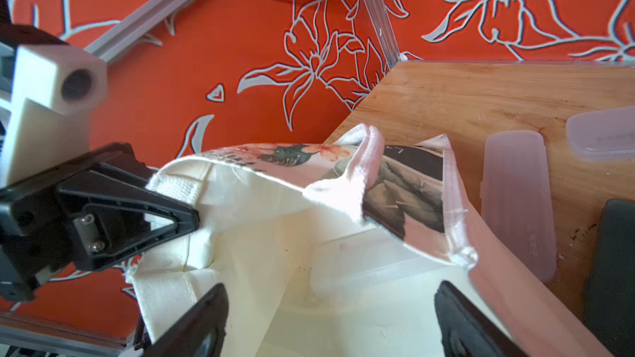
Input: How far laterally do the gripper fingers have to travel to be aligned with the pink case at (517, 213) (cm)? Use signs: + is left.
Output: -25.3
Input: What is the forward (approach-axis) distance from the jaw tips to the pink case at (517, 213) (cm)?
Output: 20.4
